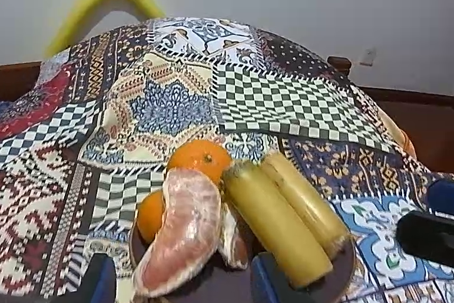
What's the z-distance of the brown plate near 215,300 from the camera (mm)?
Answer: 262 mm
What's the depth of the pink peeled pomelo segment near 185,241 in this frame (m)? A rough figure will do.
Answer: 0.25 m
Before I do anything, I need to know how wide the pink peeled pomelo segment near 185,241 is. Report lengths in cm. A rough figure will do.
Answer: 4 cm
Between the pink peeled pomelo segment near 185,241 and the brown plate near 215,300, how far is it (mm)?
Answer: 54 mm
